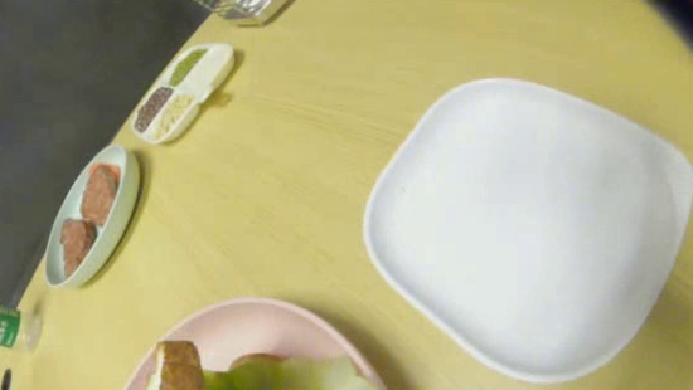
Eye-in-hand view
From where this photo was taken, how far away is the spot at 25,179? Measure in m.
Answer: 0.606 m
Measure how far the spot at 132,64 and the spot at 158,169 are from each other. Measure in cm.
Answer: 37.7 cm
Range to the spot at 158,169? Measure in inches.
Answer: 17.5 in
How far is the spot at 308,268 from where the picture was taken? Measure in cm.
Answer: 24.2 cm
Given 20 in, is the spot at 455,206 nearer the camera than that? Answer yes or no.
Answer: yes
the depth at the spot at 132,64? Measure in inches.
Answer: 26.5 in
